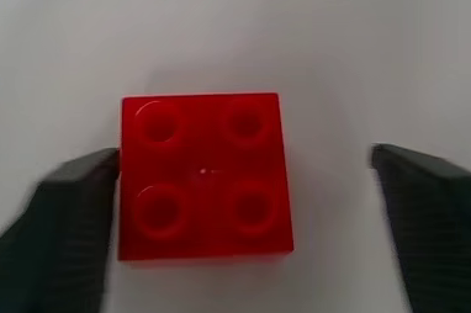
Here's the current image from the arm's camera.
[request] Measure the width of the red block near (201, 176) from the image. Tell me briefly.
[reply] Looks like 0.031 m.
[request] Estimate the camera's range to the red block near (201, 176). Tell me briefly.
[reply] I'd estimate 0.090 m.
